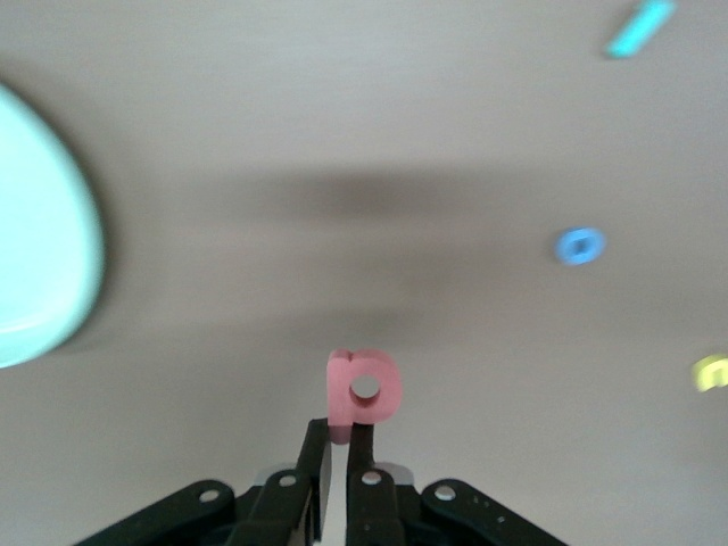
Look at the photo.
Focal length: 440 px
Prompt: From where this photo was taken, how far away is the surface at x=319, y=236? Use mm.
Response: 293 mm

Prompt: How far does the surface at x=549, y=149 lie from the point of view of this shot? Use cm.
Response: 27.6 cm

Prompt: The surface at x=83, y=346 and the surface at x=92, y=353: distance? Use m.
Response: 0.008 m

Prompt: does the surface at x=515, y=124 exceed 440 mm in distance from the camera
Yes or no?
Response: No

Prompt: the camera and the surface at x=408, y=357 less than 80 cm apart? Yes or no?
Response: Yes

